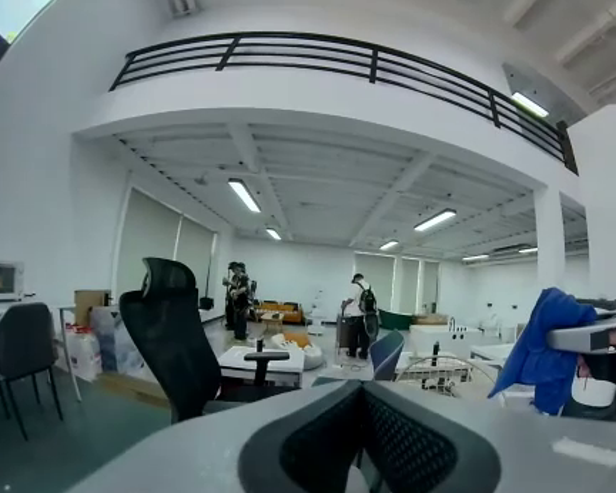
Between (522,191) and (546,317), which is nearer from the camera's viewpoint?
(546,317)

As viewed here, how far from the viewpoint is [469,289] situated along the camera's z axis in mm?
5150

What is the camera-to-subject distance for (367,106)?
1.571 metres

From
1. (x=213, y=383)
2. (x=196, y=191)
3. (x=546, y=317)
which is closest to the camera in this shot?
(x=546, y=317)

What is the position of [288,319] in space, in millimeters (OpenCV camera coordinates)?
(-580, 2020, 5832)

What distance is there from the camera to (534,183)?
1529mm

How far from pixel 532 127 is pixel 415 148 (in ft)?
6.221

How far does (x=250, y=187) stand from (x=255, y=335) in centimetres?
301.5

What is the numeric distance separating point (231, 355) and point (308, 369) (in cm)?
188.1

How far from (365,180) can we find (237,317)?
3439mm

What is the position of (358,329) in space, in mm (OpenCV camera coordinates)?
(908, 1548, 3714)

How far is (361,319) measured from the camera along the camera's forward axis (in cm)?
373.0

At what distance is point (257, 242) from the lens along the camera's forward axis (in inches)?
241.05

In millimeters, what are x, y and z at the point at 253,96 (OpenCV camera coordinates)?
(-473, -1198, 1614)

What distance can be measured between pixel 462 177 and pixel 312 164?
1.929 meters

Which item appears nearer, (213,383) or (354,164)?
(213,383)

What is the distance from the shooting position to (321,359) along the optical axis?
3080 mm

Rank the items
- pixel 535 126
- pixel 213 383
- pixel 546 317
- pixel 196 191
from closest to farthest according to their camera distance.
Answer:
pixel 546 317 → pixel 213 383 → pixel 535 126 → pixel 196 191

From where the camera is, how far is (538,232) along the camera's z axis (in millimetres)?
1595

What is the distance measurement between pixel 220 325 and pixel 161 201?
10.972 feet

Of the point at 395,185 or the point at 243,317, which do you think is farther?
the point at 243,317

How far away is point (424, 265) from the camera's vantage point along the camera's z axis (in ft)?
18.300

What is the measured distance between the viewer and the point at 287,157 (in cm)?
270.5
